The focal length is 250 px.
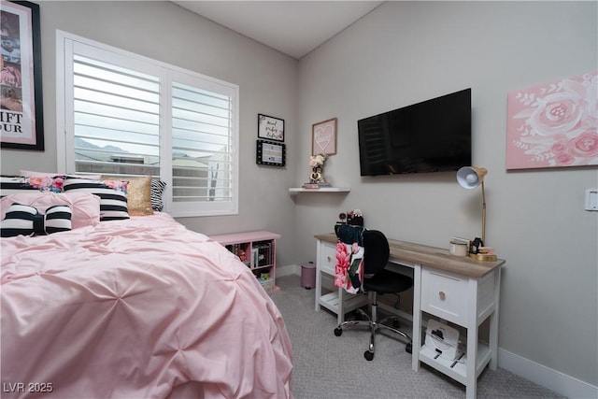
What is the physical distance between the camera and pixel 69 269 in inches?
31.0

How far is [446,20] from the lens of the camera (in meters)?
1.96

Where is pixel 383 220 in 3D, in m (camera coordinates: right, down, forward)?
(0.83, 0.21, 2.42)

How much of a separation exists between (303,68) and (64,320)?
353 cm

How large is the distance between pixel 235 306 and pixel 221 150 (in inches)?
93.4

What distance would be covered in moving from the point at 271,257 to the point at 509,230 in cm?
221

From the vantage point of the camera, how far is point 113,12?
220cm

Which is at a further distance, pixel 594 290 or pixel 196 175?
pixel 196 175

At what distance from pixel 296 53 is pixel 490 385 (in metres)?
3.80

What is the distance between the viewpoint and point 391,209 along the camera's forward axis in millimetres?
2354

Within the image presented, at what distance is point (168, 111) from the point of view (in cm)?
251

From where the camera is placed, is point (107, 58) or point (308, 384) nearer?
point (308, 384)

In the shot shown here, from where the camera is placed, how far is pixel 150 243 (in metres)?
1.17

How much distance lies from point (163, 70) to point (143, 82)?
9.5 inches

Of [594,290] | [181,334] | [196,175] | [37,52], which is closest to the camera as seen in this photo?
[181,334]

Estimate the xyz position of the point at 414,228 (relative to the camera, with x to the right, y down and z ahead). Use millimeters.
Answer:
(1013, 254, 2172)

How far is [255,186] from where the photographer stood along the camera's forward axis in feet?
10.3

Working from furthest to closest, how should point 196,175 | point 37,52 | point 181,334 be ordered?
1. point 196,175
2. point 37,52
3. point 181,334

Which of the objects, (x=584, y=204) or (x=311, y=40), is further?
(x=311, y=40)

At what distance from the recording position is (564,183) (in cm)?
145

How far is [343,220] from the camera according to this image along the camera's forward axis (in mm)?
2723

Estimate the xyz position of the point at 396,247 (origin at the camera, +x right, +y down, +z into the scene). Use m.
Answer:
(0.79, 0.38, 1.99)

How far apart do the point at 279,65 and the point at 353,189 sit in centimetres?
198
